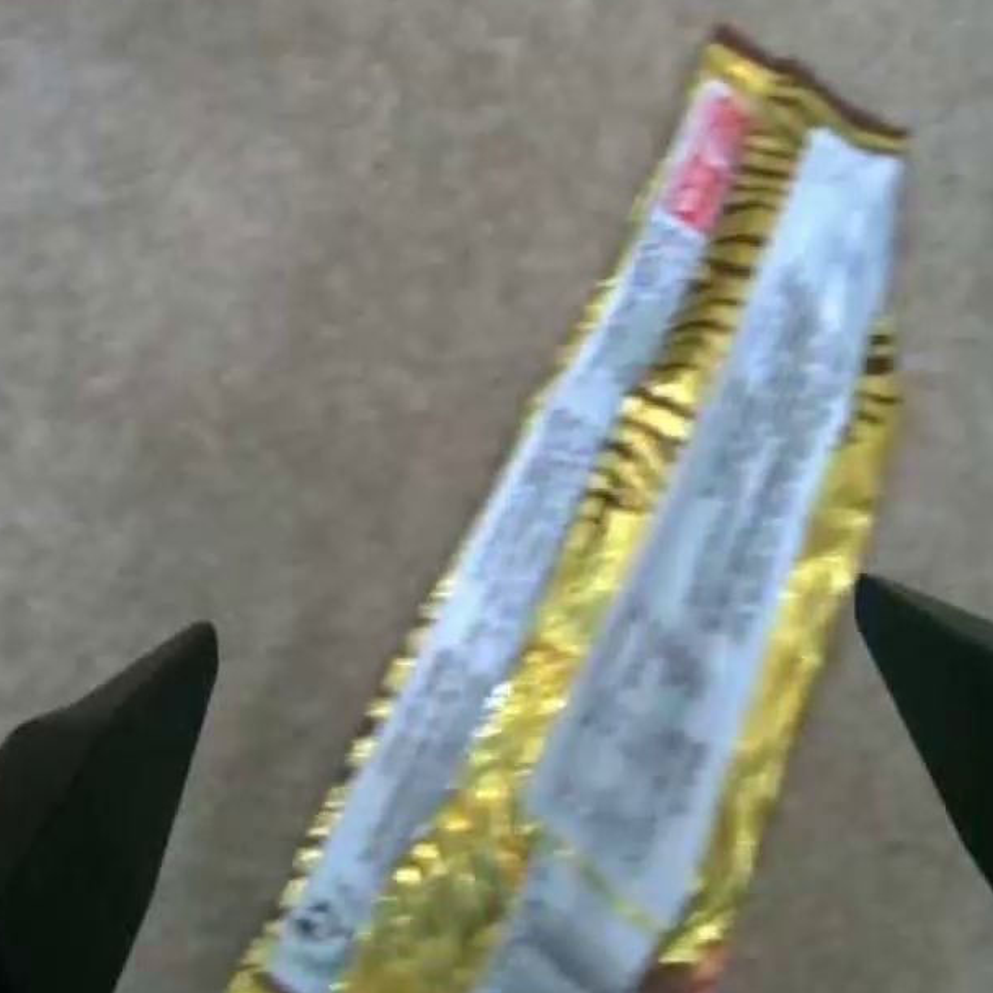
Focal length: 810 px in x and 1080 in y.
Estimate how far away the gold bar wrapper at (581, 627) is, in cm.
15.0
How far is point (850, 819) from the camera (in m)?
0.156
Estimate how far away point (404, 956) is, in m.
0.136
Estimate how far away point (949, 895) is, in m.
0.154
